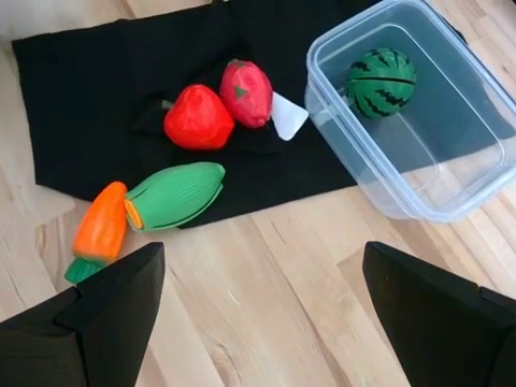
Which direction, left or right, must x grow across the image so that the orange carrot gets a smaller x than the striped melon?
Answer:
right
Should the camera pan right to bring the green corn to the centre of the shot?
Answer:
no
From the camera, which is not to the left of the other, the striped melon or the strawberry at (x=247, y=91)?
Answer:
the striped melon
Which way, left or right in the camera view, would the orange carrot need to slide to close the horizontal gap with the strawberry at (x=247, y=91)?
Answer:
right
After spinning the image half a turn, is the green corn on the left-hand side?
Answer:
no
